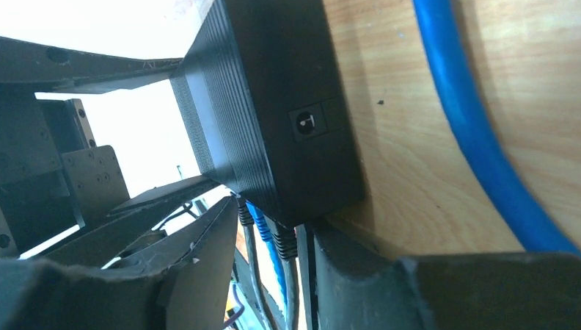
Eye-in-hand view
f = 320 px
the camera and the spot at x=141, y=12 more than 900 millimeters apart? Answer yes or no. no
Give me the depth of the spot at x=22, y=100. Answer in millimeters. 144
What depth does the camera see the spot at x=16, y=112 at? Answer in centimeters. 14.0
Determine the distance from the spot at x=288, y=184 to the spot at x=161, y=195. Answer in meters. 0.108
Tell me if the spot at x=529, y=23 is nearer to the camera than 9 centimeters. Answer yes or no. yes
